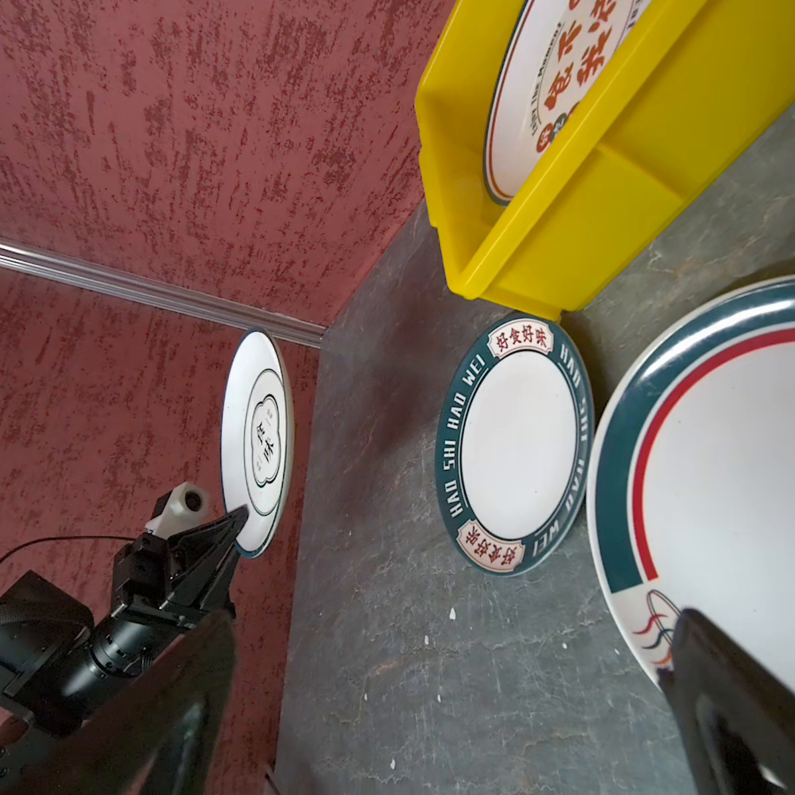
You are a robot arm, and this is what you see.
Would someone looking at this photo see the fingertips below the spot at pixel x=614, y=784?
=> no
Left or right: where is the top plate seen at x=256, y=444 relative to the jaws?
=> left
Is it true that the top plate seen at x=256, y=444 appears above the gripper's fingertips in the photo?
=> yes
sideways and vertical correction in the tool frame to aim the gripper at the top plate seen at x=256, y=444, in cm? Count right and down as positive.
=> (-16.6, 13.9)
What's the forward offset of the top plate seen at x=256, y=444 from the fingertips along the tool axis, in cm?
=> 27.8
